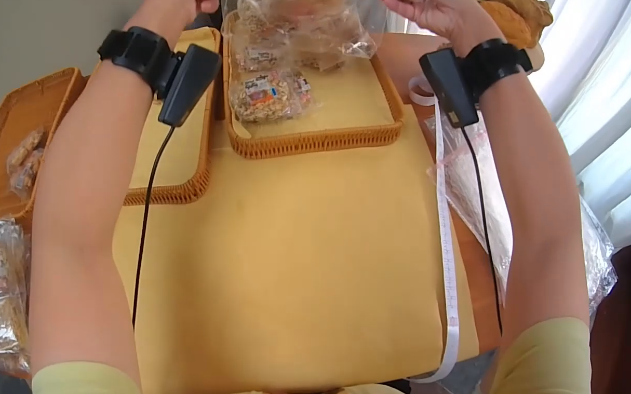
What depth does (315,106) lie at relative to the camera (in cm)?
46.4

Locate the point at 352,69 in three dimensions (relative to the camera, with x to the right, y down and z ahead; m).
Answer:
(0.067, -0.214, 0.505)

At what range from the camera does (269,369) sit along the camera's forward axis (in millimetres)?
310

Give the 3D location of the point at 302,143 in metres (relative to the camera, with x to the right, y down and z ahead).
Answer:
(-0.016, -0.071, 0.416)

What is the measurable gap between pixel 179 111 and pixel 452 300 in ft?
1.179

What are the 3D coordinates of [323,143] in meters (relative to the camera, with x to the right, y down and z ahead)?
(0.012, -0.072, 0.422)

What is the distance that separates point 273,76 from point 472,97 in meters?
0.276

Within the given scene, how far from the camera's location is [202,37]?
50.7 centimetres

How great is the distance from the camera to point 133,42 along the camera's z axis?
18.4 centimetres

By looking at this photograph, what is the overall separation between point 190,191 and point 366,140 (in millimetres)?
241

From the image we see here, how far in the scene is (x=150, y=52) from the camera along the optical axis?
7.65 inches

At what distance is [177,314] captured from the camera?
1.077 ft

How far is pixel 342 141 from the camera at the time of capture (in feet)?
1.396

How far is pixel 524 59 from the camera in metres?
0.225

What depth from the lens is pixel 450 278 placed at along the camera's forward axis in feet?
1.201
